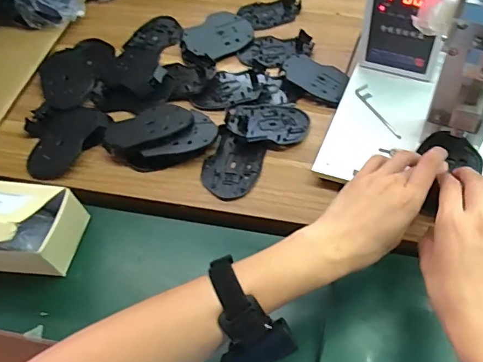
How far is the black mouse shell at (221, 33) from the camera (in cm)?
69.0
